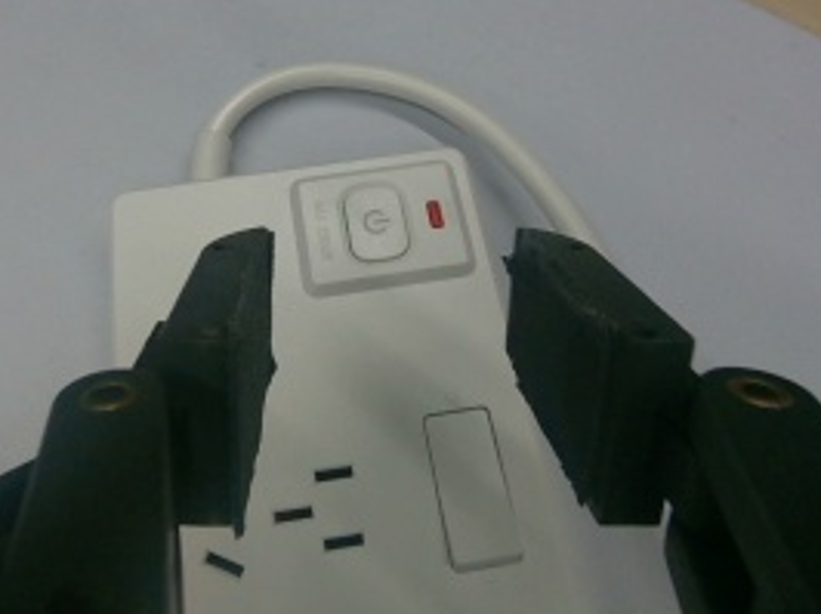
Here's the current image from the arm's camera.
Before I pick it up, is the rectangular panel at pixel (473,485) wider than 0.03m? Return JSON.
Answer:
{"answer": false}
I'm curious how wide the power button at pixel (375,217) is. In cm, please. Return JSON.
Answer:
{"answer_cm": 1.3}
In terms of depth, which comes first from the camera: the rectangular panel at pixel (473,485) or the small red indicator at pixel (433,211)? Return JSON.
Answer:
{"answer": "rectangular panel"}
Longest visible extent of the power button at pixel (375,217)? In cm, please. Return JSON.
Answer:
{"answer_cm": 1.9}
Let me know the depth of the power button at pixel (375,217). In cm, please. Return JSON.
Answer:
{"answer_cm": 15.1}
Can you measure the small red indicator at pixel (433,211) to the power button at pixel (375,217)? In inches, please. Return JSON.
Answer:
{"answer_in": 0.5}
